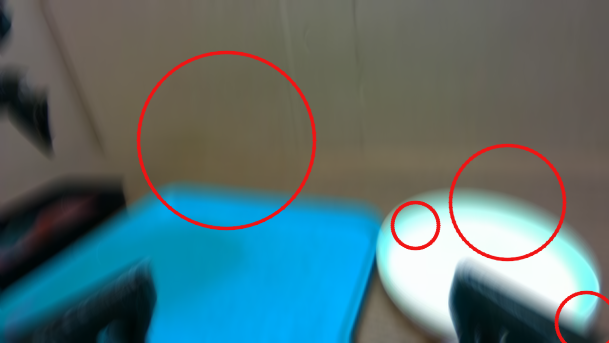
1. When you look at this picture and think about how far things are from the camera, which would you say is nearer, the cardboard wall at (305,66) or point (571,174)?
point (571,174)
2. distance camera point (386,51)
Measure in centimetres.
54.5
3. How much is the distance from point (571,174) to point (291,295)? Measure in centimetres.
44.1
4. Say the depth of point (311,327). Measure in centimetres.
28.8
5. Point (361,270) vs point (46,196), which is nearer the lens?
point (361,270)
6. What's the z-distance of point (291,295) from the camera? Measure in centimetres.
32.7
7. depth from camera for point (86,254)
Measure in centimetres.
44.1
